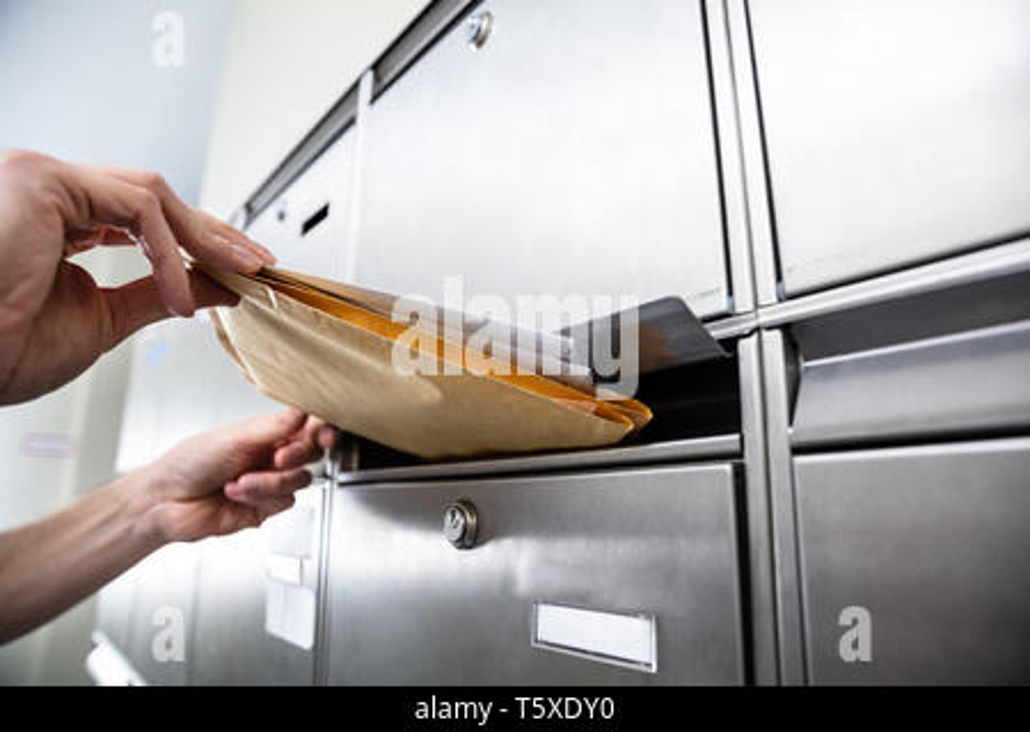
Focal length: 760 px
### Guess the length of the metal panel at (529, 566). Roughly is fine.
The physical length of the metal panel at (529, 566) comes to roughly 31 cm.

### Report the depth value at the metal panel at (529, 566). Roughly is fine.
In this image, the depth of the metal panel at (529, 566) is roughly 58 cm.

